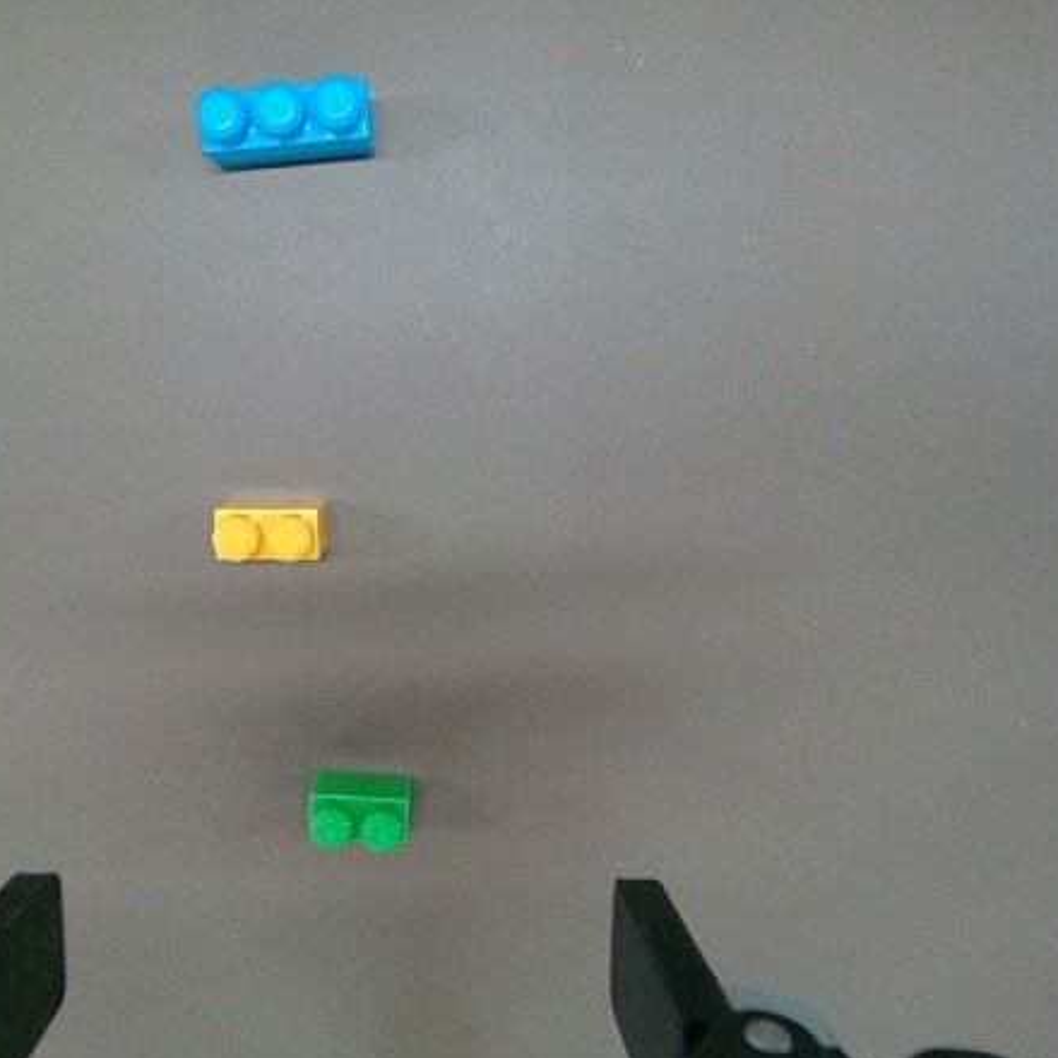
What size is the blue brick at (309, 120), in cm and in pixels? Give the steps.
Actual size ≈ 9.4 cm
Endpoints: (201, 130), (372, 115)
Apparent size = sqrt((372 - 201)^2 + (130 - 115)^2) = 172 px
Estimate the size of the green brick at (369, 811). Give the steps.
Actual size ≈ 6.3 cm
Endpoints: (308, 807), (409, 815)
Apparent size = sqrt((409 - 308)^2 + (815 - 807)^2) = 101 px
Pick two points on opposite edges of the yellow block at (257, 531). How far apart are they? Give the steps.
Actual size ≈ 6.5 cm
Endpoints: (215, 531), (325, 531)
Apparent size = 325 - 215 = 110 px
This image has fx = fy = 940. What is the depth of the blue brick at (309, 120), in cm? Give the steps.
Distance from the camera = focal length * actual size / apparent size = 940 * 9.4 / 172 = 51.4 cm
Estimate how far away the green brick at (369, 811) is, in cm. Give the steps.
Distance from the camera = focal length * actual size / apparent size = 940 * 6.3 / 101 = 58.6 cm
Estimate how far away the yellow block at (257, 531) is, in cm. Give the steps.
Distance from the camera = focal length * actual size / apparent size = 940 * 6.5 / 110 = 55.5 cm
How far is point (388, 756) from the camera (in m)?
0.619
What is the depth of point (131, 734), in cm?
62.2
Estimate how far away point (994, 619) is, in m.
0.589
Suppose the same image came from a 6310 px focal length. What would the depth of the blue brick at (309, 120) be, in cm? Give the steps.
Distance from the camera = focal length * actual size / apparent size = 6310 * 9.4 / 172 = 344.8 cm
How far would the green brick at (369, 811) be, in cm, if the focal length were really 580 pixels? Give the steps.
Distance from the camera = focal length * actual size / apparent size = 580 * 6.3 / 101 = 36.2 cm
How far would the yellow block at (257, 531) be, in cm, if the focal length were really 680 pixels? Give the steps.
Distance from the camera = focal length * actual size / apparent size = 680 * 6.5 / 110 = 40.2 cm
